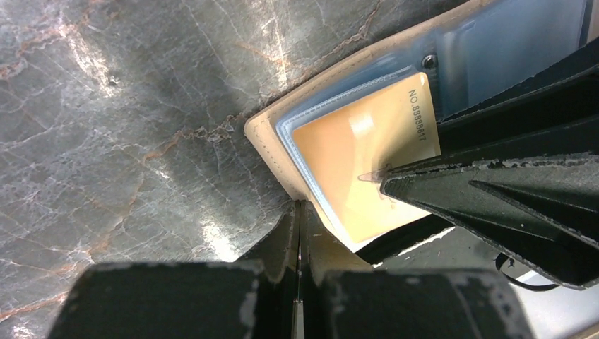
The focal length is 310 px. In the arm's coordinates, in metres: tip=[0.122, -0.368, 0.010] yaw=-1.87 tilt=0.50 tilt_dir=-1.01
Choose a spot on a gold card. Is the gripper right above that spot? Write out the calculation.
Gold card: pixel (375, 135)
Where the gripper would land: (298, 205)
Offset right in the picture ~ 0.026 m
Offset up in the picture ~ 0.041 m
Picture right, in the arm's axes = (cos(yaw), sin(yaw)) = (cos(-1.87), sin(-1.87)) = (-0.295, -0.956)
Picture up, in the arm's axes = (-sin(yaw), cos(yaw)) = (0.956, -0.295)
Move = offset right * picture right + offset up * picture up = 0.026 * (-0.295, -0.956) + 0.041 * (0.956, -0.295) = (0.032, -0.037) m
Goal = tip + move = (0.122, -0.368) + (0.032, -0.037) = (0.154, -0.405) m
Distance to move = sqrt(0.032**2 + (-0.037)**2) = 0.049 m
Lined up (within 0.02 m)? 0.049 >= 0.02, so no
